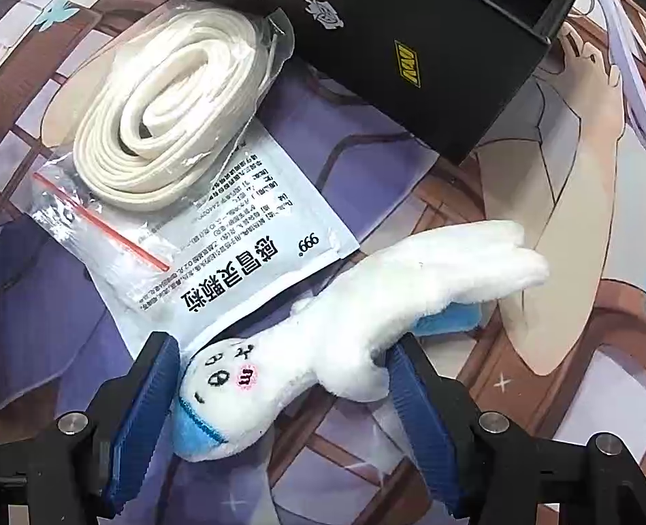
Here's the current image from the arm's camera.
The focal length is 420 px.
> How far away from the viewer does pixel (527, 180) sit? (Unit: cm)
14 cm
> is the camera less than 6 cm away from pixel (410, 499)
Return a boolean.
false
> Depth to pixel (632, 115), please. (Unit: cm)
15 cm
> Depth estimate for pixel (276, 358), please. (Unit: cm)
11 cm
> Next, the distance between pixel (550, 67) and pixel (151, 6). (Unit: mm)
185 mm
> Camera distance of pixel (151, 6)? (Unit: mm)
155 mm
